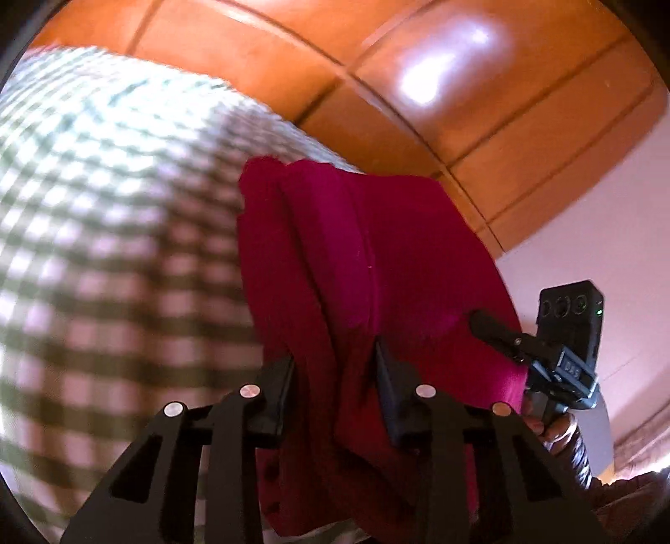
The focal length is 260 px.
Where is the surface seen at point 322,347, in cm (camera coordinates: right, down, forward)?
(-0.5, 2.9, 11.1)

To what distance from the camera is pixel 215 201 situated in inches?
7.96

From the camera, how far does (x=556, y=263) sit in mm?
944

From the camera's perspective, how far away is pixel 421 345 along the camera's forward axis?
139 millimetres

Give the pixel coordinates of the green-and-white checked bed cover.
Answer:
(104, 230)

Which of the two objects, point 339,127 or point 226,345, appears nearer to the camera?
point 226,345

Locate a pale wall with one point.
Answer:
(607,209)

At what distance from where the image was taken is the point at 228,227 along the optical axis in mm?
199

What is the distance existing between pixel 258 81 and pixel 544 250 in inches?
55.03

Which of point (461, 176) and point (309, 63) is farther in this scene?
point (461, 176)

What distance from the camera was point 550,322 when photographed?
0.172 metres

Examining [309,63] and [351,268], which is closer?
[351,268]

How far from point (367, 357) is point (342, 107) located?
0.512 m

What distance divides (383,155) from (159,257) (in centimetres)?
56.4

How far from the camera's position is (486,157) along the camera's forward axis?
596mm

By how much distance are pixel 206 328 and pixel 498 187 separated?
0.928 m

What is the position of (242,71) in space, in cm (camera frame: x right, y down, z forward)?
(-16.9, -38.6, 33.2)

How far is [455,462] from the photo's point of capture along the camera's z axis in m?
0.047

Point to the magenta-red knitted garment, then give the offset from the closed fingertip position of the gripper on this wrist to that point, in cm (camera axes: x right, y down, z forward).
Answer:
(356, 251), offset (1.2, -5.1, 0.6)

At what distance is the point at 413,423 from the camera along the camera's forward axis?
0.068 meters
